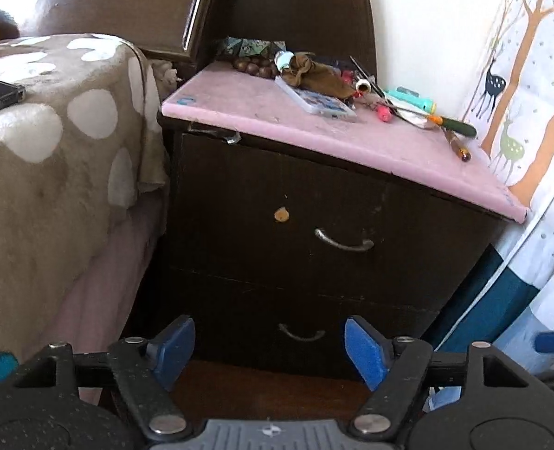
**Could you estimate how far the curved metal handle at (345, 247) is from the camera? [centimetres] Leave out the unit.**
41.8

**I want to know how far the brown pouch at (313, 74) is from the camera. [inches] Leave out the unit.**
17.6

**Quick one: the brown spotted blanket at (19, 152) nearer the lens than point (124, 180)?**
yep

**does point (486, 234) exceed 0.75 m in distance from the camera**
nope

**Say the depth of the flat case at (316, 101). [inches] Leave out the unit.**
16.7

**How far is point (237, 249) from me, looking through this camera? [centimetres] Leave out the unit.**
43.8

